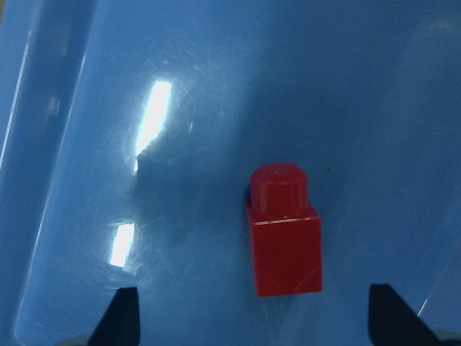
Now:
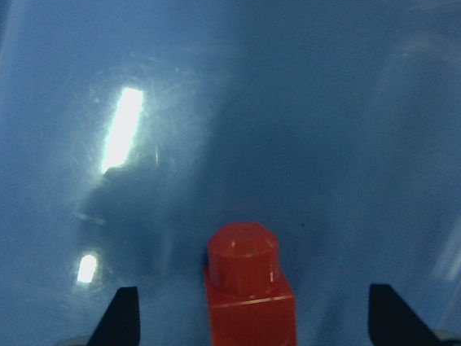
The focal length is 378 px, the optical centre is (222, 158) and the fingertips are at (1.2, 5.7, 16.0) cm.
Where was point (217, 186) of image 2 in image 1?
[257, 133]
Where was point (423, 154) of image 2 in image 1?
[438, 116]
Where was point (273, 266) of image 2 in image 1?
[303, 194]
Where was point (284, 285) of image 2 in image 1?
[312, 210]
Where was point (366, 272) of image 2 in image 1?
[382, 212]
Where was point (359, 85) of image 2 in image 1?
[384, 58]
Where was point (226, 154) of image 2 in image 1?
[265, 107]
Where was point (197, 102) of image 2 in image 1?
[242, 64]
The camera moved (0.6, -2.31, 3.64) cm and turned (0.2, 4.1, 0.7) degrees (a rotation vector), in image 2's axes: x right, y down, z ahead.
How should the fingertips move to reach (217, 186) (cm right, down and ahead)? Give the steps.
Same point in image 1: (257, 133)
Lens distortion: small
With the camera's turn undone = (257, 133) rotated by (-0.2, -4.1, -0.7) degrees = (230, 134)
Parallax in y = 134 - 186 = -52 px
Pixels from centre = 134 - 158 = -24 px
Depth = (focal length * move down - pixels from centre * move ahead) / parallax = (378 * (-2.31) - (-24) * 3.64) / (-52) = (-873.18 - (-87.36)) / (-52) = -785.82 / (-52) = 15.1 cm
Right of the camera = (x - centre x) * depth / focal length = (217 - 222) * 15.1 / 378 = -0.2 cm
Down from the camera = (y - centre y) * depth / focal length = (186 - 158) * 15.1 / 378 = 1.1 cm
Offset = (right, down, depth) - fingertips = (-0.2, 1.1, 15.1) - (1.2, 5.7, 16.0) = (-1.4, -4.6, -0.9) cm
Between the fingers? no
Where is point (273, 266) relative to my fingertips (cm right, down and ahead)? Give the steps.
Same point in image 1: (303, 194)
Lens distortion: small
With the camera's turn undone = (303, 194) rotated by (-0.2, -4.1, -0.7) degrees = (276, 194)
Parallax in y = 194 - 266 = -72 px
Pixels from centre = 194 - 158 = 36 px
Depth = (focal length * move down - pixels from centre * move ahead) / parallax = (378 * (-2.31) - 36 * 3.64) / (-72) = (-873.18 - 131.04) / (-72) = -1004.22 / (-72) = 13.9 cm
Right of the camera = (x - centre x) * depth / focal length = (273 - 222) * 13.9 / 378 = 1.9 cm
Down from the camera = (y - centre y) * depth / focal length = (266 - 158) * 13.9 / 378 = 4.0 cm
Offset = (right, down, depth) - fingertips = (1.9, 4.0, 13.9) - (1.2, 5.7, 16.0) = (0.7, -1.7, -2.1) cm
Between the fingers? no
